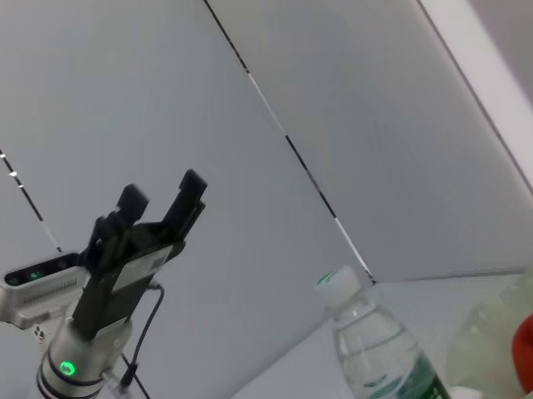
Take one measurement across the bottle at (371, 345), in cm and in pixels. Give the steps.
Real size ≈ 5.3 cm
Endpoints: (340, 364), (403, 327)
Apparent size = √((403 - 340)² + (364 - 327)²) = 73 px
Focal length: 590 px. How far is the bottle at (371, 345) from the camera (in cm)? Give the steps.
Distance = focal length · real size / apparent size = 590 · 5.3 / 73 = 42.8 cm
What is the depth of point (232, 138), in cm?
100.6
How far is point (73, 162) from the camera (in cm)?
91.4
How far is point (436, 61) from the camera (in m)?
0.675
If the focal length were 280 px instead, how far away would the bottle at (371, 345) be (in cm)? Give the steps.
Distance = focal length · real size / apparent size = 280 · 5.3 / 73 = 20.3 cm
